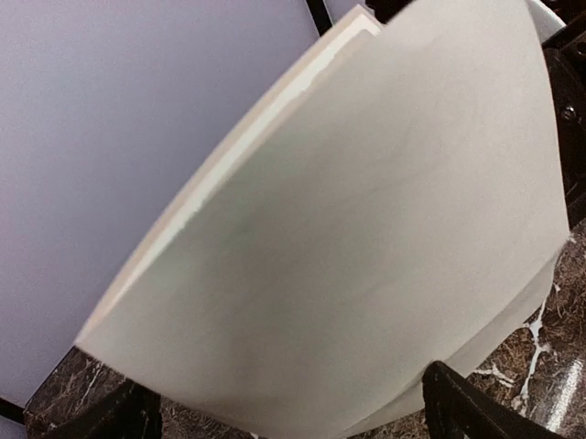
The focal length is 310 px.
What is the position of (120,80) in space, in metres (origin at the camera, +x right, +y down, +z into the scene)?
(-0.291, -0.247, 0.466)

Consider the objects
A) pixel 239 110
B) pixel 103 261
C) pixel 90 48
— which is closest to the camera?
pixel 90 48

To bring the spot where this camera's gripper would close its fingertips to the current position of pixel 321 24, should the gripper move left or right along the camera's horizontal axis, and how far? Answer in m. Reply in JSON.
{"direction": "right", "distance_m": 0.093}

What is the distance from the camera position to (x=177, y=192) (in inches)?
24.01

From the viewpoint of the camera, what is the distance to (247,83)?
0.64 metres

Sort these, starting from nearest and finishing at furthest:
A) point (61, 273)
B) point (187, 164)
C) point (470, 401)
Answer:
point (470, 401) < point (61, 273) < point (187, 164)

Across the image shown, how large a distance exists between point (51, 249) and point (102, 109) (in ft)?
0.88

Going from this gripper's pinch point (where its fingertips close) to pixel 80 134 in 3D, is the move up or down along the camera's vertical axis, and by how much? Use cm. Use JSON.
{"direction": "up", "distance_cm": 20.2}

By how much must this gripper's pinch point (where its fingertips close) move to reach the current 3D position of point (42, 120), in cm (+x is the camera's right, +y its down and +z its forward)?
(-40.4, -22.0, 30.1)

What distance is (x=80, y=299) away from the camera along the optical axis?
0.52 metres

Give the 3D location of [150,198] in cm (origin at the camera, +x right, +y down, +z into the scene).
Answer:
(-26.3, -4.3, 57.5)

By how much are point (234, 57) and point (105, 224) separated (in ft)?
1.41

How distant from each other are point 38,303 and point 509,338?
735 millimetres

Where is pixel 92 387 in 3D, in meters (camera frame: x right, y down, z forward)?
(-0.330, 0.285, 0.415)

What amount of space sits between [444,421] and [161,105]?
23.89 inches

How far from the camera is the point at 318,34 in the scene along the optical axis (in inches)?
28.61

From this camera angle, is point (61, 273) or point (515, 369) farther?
point (61, 273)

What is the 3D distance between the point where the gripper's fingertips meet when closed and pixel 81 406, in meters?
0.53

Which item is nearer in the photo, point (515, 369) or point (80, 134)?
point (515, 369)

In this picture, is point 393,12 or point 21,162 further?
point 21,162

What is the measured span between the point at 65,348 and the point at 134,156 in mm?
428

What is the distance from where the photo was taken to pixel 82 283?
20.32 inches

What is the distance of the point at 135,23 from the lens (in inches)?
17.41

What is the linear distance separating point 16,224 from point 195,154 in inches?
14.87

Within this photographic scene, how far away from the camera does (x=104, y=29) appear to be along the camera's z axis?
411 millimetres

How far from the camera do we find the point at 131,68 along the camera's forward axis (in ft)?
1.54

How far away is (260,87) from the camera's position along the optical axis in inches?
26.33
